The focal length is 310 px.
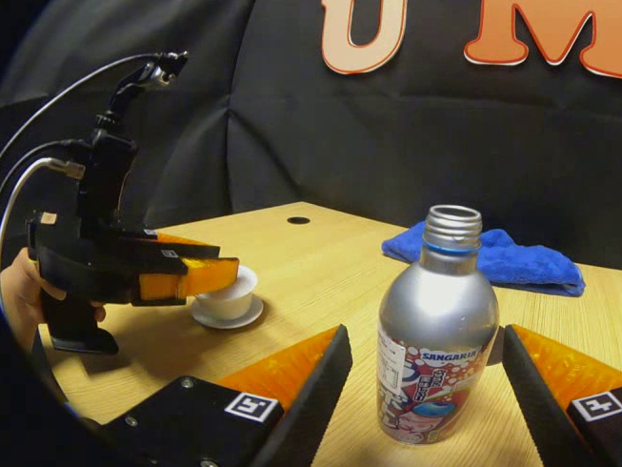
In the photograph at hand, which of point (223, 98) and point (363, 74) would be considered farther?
point (223, 98)

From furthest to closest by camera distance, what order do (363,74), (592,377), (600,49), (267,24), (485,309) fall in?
(267,24)
(363,74)
(600,49)
(485,309)
(592,377)

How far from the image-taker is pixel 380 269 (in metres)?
0.49

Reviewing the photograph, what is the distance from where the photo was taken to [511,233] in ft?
1.64

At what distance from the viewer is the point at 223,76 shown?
86.9 cm

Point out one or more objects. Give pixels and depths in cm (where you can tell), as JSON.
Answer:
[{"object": "teacup", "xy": [229, 298], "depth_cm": 31.9}, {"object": "water bottle", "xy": [436, 327]}]

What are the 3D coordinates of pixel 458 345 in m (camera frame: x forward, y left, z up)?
(0.118, -0.061, -0.059)

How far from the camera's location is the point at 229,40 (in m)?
0.83

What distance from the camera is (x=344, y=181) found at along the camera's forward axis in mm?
751

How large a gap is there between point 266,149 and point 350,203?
342mm

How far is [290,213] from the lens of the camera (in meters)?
0.79

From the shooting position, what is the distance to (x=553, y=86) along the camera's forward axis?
1.077 ft

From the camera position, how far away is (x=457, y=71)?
17.59 inches

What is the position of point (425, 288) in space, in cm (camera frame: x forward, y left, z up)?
(13.0, -5.0, -2.9)

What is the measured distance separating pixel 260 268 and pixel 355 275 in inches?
6.11

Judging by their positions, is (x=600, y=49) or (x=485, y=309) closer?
(x=485, y=309)

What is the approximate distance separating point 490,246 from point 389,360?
44.7cm

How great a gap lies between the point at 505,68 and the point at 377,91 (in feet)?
0.92
